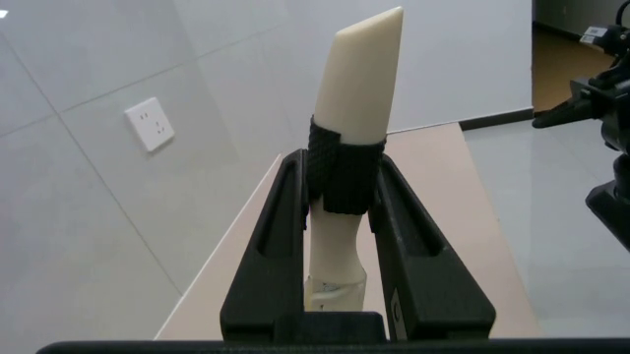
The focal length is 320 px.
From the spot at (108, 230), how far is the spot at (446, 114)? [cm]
222.2 centimetres
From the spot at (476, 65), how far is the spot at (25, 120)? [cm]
233.0 centimetres
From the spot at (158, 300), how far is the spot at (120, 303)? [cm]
8.0 centimetres
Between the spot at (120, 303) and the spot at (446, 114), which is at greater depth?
The spot at (446, 114)
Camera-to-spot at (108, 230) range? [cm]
53.4 centimetres
